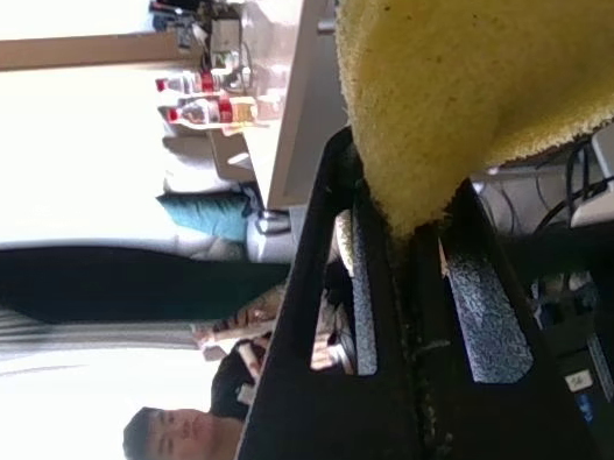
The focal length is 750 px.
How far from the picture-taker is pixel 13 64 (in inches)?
142.13

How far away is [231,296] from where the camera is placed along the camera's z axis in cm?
20.3

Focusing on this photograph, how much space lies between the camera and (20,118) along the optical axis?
368.4 centimetres

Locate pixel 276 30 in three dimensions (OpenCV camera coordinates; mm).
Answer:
(-66, -427, 1577)

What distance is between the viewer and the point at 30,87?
3.613 metres

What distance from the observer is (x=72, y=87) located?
3676mm

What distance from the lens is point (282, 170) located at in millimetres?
1756

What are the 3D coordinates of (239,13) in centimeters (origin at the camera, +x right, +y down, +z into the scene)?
(-17.4, -55.6, 188.7)

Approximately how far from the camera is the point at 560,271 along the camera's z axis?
0.270m

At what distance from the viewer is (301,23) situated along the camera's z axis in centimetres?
142.1

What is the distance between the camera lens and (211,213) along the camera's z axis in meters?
4.003
